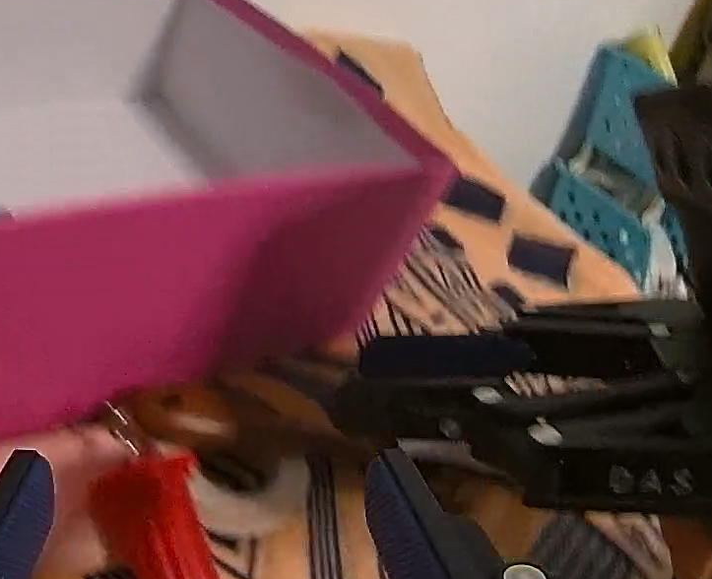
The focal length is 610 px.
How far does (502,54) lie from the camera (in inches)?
27.63

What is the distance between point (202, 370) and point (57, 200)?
0.14m

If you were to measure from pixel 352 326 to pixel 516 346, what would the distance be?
113 millimetres

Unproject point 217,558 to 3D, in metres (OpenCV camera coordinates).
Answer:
(-0.044, 0.092, 0.189)

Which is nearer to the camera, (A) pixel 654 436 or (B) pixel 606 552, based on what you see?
(A) pixel 654 436

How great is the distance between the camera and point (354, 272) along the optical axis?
25.5cm

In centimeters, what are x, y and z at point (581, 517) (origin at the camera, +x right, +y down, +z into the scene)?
(11.6, 10.8, 27.0)

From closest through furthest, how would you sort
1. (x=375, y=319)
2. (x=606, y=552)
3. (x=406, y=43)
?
(x=606, y=552) → (x=375, y=319) → (x=406, y=43)

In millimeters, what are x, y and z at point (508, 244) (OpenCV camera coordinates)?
(117, -34, 453)

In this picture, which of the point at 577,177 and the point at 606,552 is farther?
the point at 577,177

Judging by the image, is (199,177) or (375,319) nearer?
(375,319)

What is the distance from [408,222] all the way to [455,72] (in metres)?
0.48

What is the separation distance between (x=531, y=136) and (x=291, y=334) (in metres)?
0.73

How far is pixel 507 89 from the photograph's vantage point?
29.75 inches

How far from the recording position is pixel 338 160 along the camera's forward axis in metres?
0.30

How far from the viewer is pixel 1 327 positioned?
0.14 meters

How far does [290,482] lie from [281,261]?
8.1 cm

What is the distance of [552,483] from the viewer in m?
0.14

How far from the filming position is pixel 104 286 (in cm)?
16.1

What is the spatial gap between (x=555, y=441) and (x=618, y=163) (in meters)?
0.89

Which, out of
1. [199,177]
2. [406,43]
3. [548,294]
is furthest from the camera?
[406,43]

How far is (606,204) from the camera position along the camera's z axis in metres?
0.90

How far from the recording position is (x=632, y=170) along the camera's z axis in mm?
882
